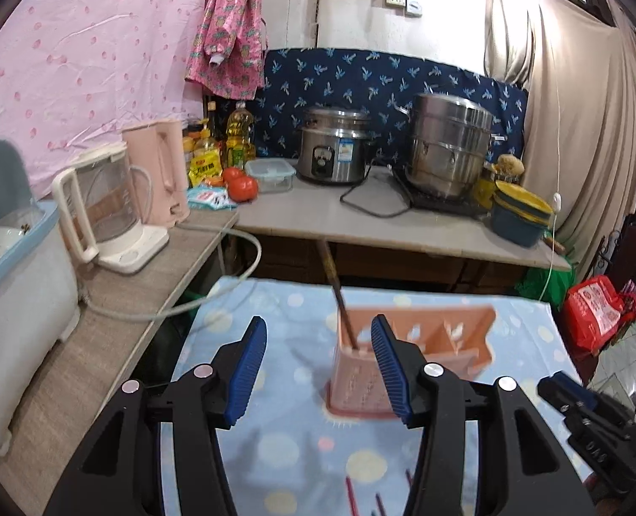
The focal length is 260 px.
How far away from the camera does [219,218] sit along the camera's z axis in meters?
0.57

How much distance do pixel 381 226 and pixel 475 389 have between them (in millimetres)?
603

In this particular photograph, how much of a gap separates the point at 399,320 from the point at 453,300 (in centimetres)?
27.9

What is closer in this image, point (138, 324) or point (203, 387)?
point (203, 387)

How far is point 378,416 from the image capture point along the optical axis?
11.06 inches

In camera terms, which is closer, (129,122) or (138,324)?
(138,324)

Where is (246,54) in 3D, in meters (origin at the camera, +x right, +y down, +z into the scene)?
(-0.273, -0.772, 0.735)

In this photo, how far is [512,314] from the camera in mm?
433

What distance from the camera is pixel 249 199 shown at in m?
0.71

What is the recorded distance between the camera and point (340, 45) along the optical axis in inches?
33.70

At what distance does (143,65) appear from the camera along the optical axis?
0.50 metres

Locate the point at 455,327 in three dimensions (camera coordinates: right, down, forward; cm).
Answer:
(16.4, 8.3, 27.2)

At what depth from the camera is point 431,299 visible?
0.47 m

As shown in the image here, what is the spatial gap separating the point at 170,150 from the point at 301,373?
46.6 centimetres

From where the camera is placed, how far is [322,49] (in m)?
0.80

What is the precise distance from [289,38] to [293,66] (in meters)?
0.20

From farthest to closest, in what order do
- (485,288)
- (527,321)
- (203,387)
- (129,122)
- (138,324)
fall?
(485,288) → (129,122) → (527,321) → (138,324) → (203,387)

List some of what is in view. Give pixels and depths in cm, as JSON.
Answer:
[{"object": "caddy", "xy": [414, 350], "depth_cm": 9.0}]
